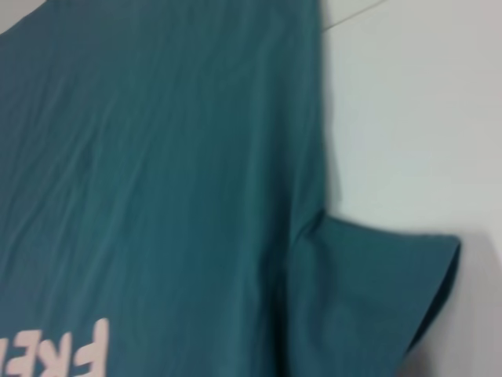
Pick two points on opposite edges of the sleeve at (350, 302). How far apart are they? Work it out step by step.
Physical span ≈ 7.8 cm
Edges: (286, 291), (434, 317)
Apparent span = √((434 − 286)² + (317 − 291)²) = 150 px
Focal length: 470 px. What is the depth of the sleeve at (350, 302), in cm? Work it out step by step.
Distance from the camera = focal length × physical span ÷ apparent span = 470 × 7.8 ÷ 150 = 24.4 cm
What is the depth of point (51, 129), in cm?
49.9
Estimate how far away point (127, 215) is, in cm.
37.5
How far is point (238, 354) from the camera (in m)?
0.27
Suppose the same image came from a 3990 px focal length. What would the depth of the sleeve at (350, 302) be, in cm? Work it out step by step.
Distance from the camera = focal length × physical span ÷ apparent span = 3990 × 7.8 ÷ 150 = 207.5 cm
